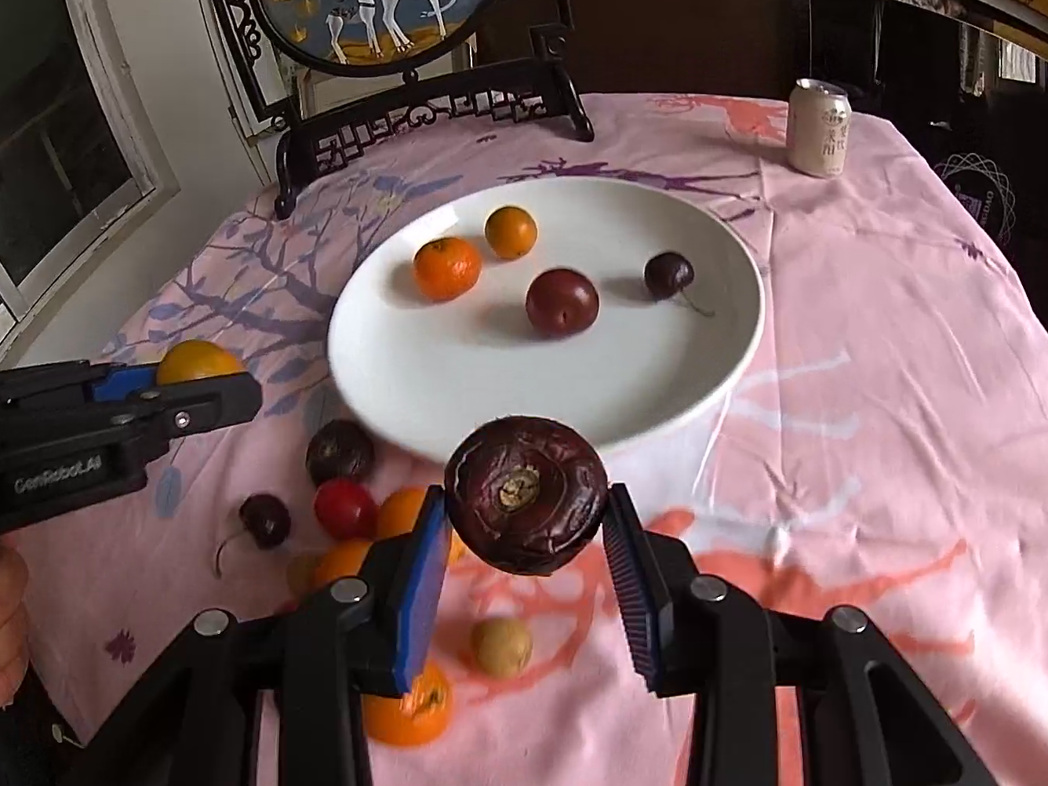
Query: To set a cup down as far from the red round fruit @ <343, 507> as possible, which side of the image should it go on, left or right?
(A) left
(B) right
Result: (B)
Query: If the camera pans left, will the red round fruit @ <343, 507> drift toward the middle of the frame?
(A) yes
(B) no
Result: (A)
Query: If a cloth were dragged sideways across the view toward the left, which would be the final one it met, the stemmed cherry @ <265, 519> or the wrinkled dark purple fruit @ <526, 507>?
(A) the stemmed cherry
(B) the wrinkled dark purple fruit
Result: (A)
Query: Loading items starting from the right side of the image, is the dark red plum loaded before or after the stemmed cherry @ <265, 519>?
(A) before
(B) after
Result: (A)
